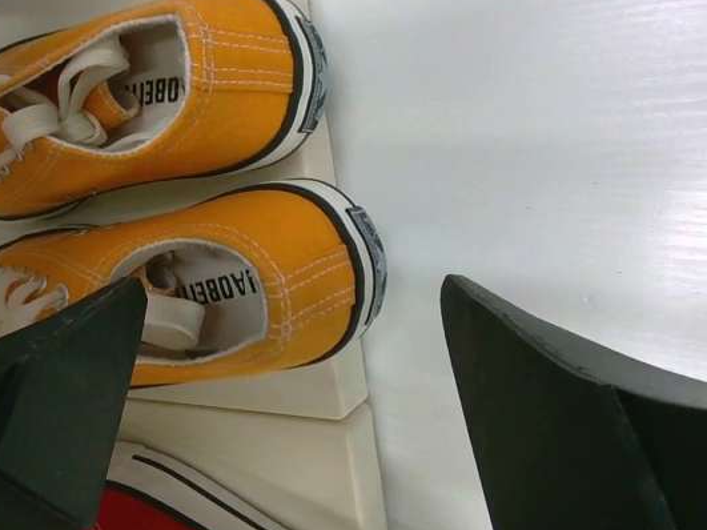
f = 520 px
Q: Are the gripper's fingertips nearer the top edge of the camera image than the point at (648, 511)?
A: Yes.
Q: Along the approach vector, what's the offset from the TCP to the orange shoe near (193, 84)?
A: Roughly 0.033 meters.
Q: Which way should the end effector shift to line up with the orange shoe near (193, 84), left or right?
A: Left.
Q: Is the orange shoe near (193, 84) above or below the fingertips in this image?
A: Above.
